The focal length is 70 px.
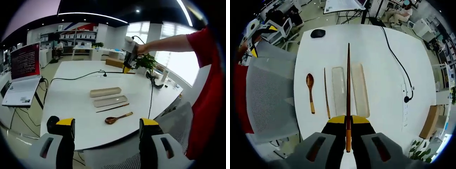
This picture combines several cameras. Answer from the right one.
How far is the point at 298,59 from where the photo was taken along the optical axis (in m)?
0.350

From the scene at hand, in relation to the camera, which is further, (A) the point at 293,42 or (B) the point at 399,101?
(A) the point at 293,42

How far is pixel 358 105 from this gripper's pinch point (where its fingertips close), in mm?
195

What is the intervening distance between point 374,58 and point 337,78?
216 mm

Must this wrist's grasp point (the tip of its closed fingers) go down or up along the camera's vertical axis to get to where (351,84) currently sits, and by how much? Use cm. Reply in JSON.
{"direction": "up", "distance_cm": 4.7}

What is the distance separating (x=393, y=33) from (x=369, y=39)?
0.258 meters

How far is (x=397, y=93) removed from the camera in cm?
32.5

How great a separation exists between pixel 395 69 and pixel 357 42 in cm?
26.6

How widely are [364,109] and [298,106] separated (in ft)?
1.053

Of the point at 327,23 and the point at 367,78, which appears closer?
the point at 367,78

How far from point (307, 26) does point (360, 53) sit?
77.72 inches

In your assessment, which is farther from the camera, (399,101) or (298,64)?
(298,64)

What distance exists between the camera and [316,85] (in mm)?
326

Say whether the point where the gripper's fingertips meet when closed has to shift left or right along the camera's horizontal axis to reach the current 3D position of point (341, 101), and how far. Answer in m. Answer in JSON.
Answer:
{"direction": "left", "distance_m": 0.034}

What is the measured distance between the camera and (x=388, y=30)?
41.0 centimetres

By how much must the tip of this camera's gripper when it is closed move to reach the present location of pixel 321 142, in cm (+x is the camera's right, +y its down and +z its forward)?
(-3.3, -0.4, -8.2)

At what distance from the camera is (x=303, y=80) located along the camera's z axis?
1.080 feet

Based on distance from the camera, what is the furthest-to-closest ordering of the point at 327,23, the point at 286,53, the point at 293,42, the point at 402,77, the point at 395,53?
the point at 327,23
the point at 293,42
the point at 395,53
the point at 402,77
the point at 286,53

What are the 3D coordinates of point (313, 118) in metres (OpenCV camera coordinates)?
(-0.158, 0.169, 0.298)

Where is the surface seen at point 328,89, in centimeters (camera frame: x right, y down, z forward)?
(-8.1, 3.2, 32.4)

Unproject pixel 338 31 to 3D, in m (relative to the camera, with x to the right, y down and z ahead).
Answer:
(-0.053, -0.324, 0.388)

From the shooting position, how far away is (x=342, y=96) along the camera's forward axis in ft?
1.046

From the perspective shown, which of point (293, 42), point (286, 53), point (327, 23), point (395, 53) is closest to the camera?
point (286, 53)

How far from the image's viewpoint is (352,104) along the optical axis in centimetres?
31.4

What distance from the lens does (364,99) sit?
318 millimetres

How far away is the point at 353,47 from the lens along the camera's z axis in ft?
1.195

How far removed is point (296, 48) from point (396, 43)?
1712 millimetres
